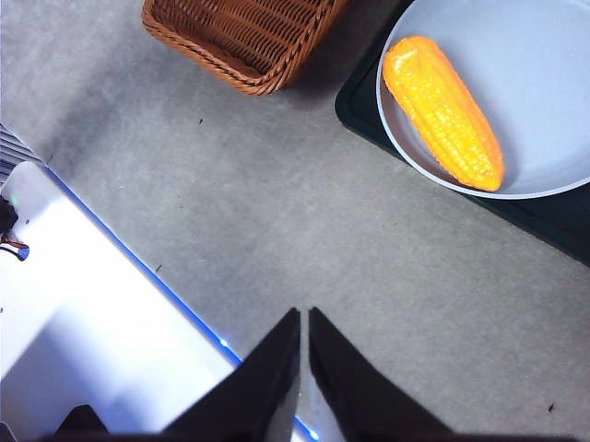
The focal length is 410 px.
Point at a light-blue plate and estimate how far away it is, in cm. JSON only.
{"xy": [543, 93], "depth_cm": 31.4}
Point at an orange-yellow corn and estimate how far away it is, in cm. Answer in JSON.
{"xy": [443, 110], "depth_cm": 29.5}
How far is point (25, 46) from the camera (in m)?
0.572
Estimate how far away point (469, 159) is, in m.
0.289
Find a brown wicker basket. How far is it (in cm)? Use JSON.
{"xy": [240, 36], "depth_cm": 42.7}
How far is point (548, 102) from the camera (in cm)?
31.1
